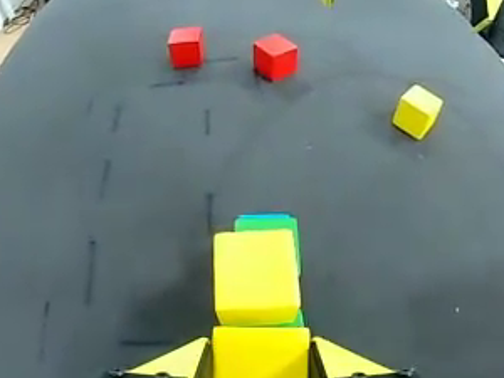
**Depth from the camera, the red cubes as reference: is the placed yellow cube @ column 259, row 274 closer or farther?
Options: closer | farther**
closer

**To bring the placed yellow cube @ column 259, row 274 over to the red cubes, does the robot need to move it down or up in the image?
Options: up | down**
up

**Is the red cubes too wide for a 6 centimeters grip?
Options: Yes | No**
No

